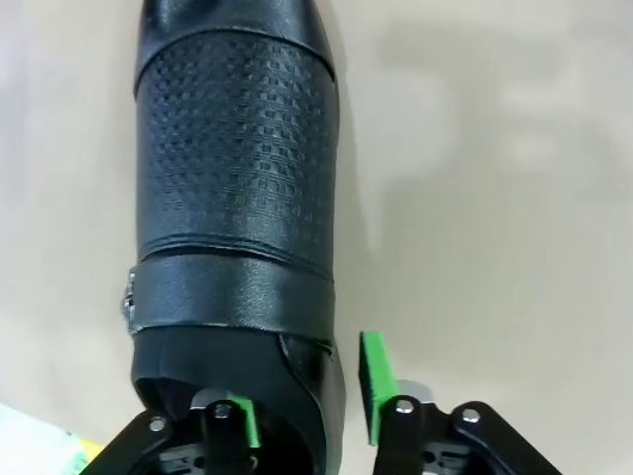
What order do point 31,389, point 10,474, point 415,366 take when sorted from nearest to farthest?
point 415,366 → point 31,389 → point 10,474

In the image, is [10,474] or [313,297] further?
[10,474]

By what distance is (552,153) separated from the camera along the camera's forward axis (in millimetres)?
167

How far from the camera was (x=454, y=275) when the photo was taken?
0.195 meters

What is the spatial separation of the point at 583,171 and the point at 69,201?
26.7 centimetres

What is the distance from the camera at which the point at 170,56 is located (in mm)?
139

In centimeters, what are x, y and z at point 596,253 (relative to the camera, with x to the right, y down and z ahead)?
(13.3, 0.8, 17.6)

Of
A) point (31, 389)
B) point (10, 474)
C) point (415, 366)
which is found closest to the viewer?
point (415, 366)

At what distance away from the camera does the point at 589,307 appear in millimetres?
186

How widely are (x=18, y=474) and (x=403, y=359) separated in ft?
1.742

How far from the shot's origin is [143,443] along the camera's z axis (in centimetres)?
8.9

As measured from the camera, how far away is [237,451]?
0.088m

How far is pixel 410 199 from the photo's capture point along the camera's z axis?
187 mm

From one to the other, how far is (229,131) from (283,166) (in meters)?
0.020

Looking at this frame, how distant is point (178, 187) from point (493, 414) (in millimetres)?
112

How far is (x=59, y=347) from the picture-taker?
27.1cm

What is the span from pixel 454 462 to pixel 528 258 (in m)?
0.118

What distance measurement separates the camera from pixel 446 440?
9.6cm

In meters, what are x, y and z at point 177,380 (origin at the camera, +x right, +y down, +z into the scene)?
(-0.038, 0.040, 0.112)

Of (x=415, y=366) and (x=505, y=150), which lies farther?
(x=415, y=366)

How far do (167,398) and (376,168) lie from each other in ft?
0.407

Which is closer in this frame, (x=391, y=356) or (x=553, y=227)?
(x=553, y=227)

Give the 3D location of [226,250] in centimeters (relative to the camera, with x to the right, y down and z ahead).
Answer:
(-2.6, 0.4, 12.3)
